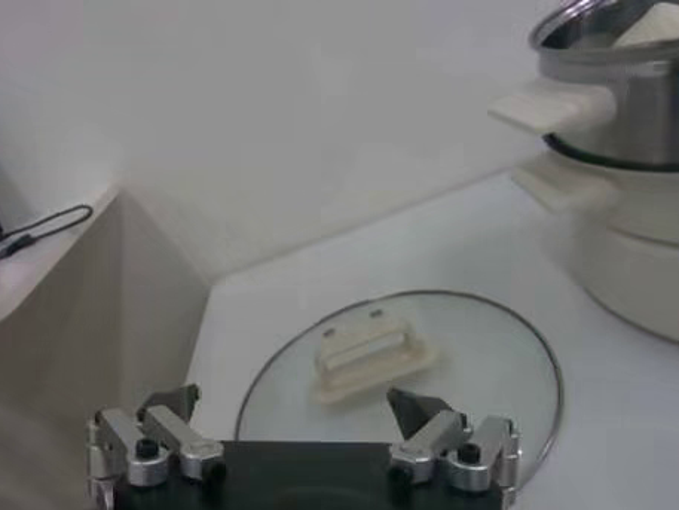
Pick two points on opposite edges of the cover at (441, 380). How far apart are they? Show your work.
Physical size ≈ 27.3 cm
Edge pixels: (275, 353), (563, 401)
Size in pixels = sqrt((563 - 275)^2 + (401 - 353)^2) = 292 px
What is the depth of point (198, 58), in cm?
62.3
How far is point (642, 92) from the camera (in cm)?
27.2
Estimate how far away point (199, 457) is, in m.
0.14
